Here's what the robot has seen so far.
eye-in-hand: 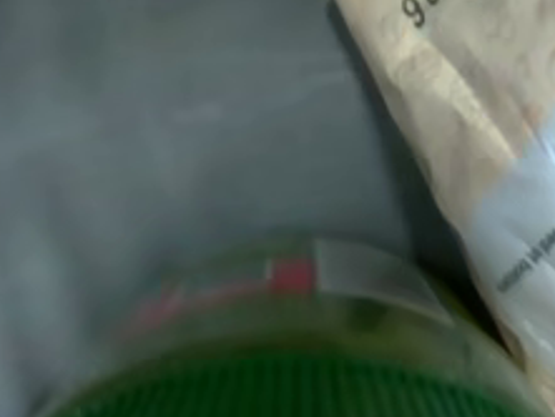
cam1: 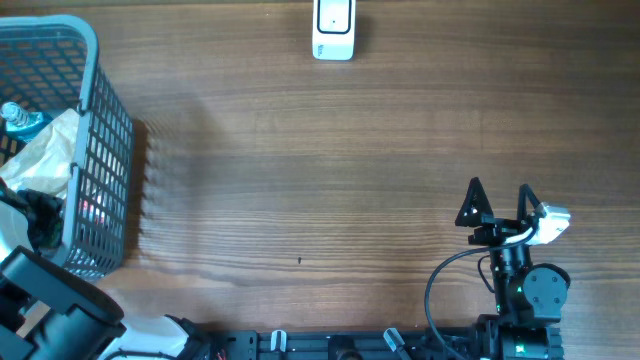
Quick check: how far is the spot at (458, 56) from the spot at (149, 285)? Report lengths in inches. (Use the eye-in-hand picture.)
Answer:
2.8 in
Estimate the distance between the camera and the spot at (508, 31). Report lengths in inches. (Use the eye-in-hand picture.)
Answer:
3.0 in
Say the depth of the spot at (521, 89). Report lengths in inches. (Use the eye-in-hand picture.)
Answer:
3.0 in
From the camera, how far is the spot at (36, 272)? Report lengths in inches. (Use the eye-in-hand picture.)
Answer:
5.3 in
